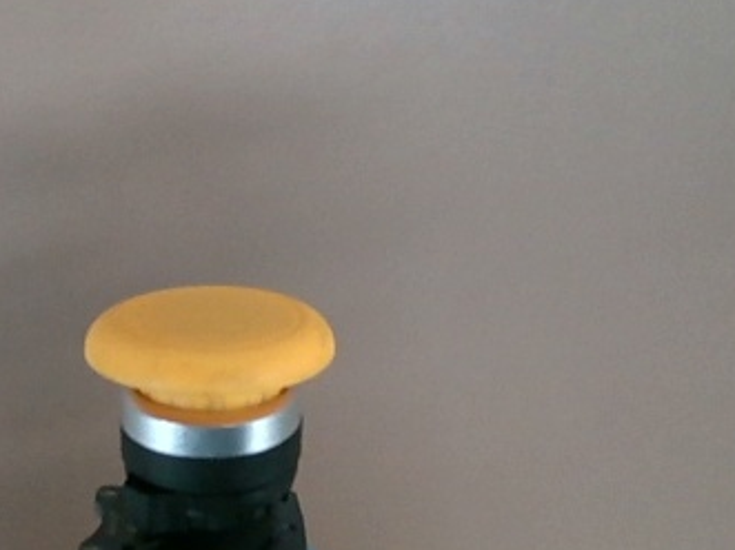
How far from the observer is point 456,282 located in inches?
16.57

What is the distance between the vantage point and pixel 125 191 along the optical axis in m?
0.39

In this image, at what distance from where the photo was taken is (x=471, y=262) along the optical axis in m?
0.42

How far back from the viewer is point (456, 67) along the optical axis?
0.39m

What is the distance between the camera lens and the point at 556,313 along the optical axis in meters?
0.43

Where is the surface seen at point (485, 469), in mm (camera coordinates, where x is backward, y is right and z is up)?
(-451, 59, -100)

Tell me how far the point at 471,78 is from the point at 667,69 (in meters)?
0.09

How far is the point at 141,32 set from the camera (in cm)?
37.4

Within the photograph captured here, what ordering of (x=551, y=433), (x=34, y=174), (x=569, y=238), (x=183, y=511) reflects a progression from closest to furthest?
1. (x=183, y=511)
2. (x=34, y=174)
3. (x=569, y=238)
4. (x=551, y=433)

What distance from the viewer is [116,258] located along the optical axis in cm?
40.2

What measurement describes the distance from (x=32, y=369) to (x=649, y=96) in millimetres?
320

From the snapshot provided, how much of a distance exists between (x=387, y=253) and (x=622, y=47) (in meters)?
0.14

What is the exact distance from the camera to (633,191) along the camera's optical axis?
41.7 cm

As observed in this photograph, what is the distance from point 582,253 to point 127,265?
217 mm

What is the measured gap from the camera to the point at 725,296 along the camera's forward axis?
1.429ft

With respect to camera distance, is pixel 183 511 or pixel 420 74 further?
pixel 420 74

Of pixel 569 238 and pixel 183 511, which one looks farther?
pixel 569 238

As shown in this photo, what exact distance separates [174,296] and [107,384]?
0.29 m

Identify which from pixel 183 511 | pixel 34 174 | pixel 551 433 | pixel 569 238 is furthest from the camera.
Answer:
pixel 551 433

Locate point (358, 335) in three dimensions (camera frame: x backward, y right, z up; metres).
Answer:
(-0.424, -0.005, -0.030)

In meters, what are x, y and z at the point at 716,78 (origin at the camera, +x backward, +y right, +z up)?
(-0.405, 0.154, 0.088)

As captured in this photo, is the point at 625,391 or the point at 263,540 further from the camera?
the point at 625,391

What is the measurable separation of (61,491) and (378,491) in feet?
0.55
